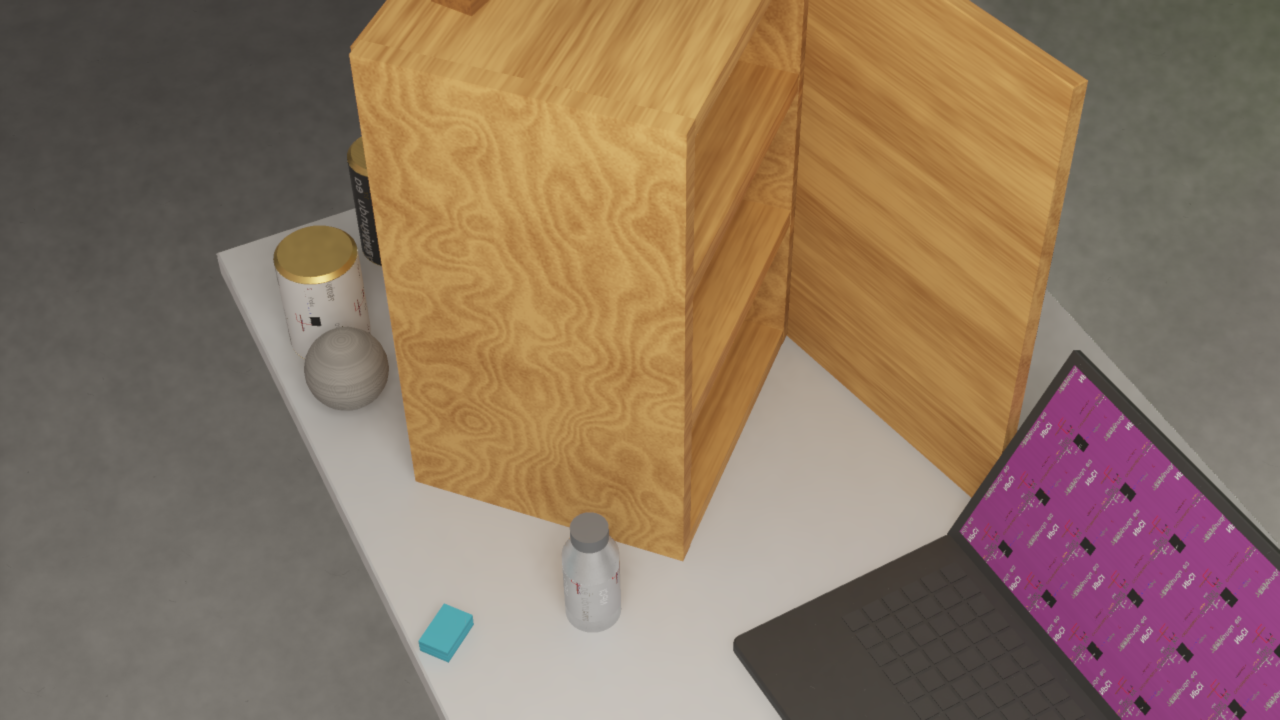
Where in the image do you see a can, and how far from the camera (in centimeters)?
[320,284], 165.0 centimeters

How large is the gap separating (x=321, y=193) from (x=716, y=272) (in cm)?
139.6

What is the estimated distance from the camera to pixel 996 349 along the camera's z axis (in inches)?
58.18

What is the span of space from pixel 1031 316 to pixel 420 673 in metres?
0.555

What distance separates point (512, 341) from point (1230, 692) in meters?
0.587

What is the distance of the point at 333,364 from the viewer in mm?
1637

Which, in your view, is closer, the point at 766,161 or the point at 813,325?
the point at 766,161

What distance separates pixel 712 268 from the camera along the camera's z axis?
5.158ft

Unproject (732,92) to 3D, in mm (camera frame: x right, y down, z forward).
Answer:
(73, -211, 1497)

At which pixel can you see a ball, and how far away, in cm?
(346, 368), 163.7 cm

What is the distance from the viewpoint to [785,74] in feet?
4.959

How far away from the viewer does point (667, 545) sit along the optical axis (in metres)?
1.563

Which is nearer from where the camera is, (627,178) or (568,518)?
(627,178)

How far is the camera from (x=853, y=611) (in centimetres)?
151.9

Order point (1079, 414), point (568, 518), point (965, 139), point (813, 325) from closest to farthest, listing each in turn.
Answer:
point (965, 139) → point (1079, 414) → point (568, 518) → point (813, 325)

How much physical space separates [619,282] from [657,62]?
16.5 centimetres

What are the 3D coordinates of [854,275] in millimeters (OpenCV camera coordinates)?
(180, -71, 1598)

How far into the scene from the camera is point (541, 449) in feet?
5.033

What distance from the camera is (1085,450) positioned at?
147.1 centimetres
